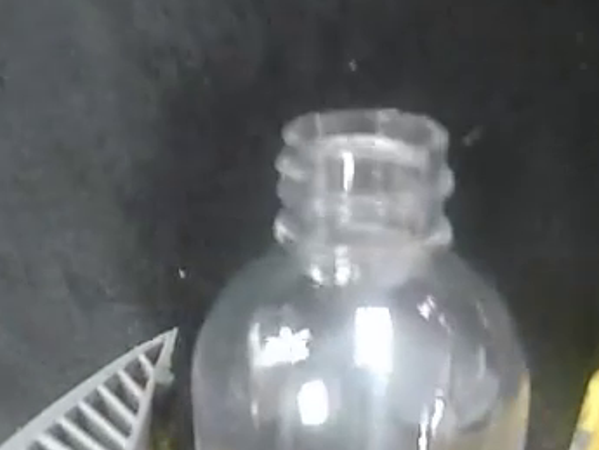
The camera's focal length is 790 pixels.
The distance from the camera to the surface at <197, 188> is 0.12 meters.
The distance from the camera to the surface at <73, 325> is 0.13 meters.
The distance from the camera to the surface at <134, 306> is 0.13 meters.
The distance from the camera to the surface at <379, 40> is 0.11 meters.
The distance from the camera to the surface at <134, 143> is 0.12 meters.
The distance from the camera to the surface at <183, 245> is 0.12 meters.
